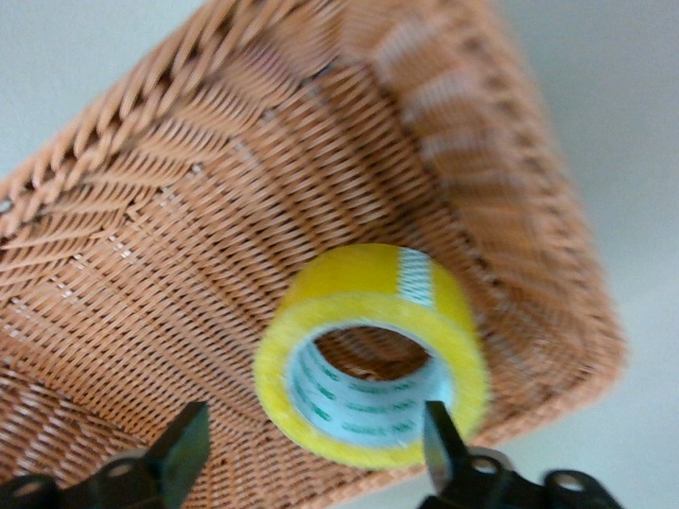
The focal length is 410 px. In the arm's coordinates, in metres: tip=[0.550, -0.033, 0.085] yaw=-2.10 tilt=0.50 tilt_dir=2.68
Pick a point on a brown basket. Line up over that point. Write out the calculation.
Brown basket: pixel (286, 132)
Going straight down, the gripper lands at: (317, 287)
Gap right in the image: about -0.009 m
Gap up in the image: about 0.089 m
Image right, in the arm's axes = (cos(yaw), sin(yaw)) = (cos(-2.10), sin(-2.10)) = (-0.505, -0.863)
Image up, in the arm's axes = (-sin(yaw), cos(yaw)) = (0.863, -0.505)
Move = gap right * image right + gap up * image up = -0.009 * (-0.505, -0.863) + 0.089 * (0.863, -0.505) = (0.081, -0.037) m
Target = tip + move = (0.550, -0.033) + (0.081, -0.037) = (0.631, -0.070) m
Length of the move = sqrt(0.081^2 + (-0.037)^2) = 0.089 m
Lined up already (within 0.02 m)? 0.089 >= 0.02, so no
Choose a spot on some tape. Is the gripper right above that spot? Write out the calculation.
Tape: pixel (354, 421)
Going straight down, the gripper lands at: (317, 287)
Gap right in the image: about 0.018 m
Gap up in the image: about -0.056 m
Image right, in the arm's axes = (cos(yaw), sin(yaw)) = (cos(-2.10), sin(-2.10)) = (-0.505, -0.863)
Image up, in the arm's axes = (-sin(yaw), cos(yaw)) = (0.863, -0.505)
Move = gap right * image right + gap up * image up = 0.018 * (-0.505, -0.863) + (-0.056) * (0.863, -0.505) = (-0.057, 0.013) m
Target = tip + move = (0.550, -0.033) + (-0.057, 0.013) = (0.493, -0.020) m
Length of the move = sqrt((-0.057)^2 + 0.013^2) = 0.058 m
Lined up (within 0.02 m)? 0.058 >= 0.02, so no
